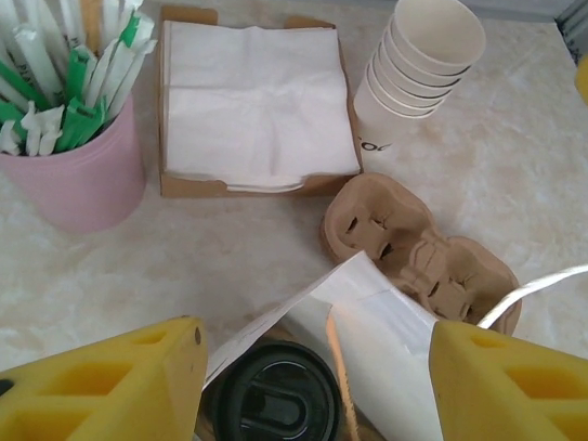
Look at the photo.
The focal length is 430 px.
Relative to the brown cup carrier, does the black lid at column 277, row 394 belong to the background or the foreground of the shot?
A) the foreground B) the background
A) the foreground
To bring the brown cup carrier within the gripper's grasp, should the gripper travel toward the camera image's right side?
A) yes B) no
A) yes
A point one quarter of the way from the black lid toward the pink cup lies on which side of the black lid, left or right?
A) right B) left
B) left
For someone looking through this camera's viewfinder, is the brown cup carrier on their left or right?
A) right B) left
A) right
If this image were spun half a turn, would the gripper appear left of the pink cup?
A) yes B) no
A) yes
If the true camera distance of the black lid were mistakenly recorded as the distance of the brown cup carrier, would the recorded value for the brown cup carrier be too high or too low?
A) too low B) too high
A) too low
